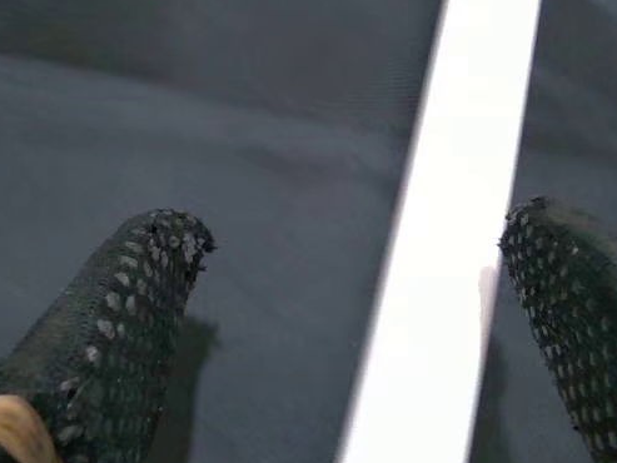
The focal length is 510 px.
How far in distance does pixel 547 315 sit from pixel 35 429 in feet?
0.243

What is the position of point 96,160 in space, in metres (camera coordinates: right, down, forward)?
(-0.059, -0.020, 0.140)

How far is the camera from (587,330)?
0.239 ft

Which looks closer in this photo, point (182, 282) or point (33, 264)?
point (182, 282)

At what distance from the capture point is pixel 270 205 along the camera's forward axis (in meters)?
0.142

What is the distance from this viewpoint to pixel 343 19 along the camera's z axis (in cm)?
17.9

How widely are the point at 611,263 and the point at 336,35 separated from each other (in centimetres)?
13.2

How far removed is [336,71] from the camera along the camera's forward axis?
0.549 ft

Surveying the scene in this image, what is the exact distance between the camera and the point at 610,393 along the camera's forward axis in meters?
0.069

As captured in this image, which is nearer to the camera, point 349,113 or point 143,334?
point 143,334

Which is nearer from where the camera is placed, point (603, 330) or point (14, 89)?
point (603, 330)

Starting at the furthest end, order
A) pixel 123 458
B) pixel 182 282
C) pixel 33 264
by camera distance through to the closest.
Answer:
pixel 33 264
pixel 182 282
pixel 123 458

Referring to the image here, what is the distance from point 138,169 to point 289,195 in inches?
1.69

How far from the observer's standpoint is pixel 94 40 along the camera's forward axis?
15.8cm

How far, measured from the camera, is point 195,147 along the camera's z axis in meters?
0.147

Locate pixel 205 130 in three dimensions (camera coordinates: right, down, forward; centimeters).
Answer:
(-3.1, -3.0, 15.0)

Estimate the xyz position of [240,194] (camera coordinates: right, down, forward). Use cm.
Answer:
(-1.9, -1.0, 14.3)

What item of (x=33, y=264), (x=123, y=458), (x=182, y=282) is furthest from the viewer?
(x=33, y=264)

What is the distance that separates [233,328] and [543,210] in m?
0.079

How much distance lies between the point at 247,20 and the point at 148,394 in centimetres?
13.8

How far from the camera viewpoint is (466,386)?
111 millimetres

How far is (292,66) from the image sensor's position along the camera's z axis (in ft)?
0.545
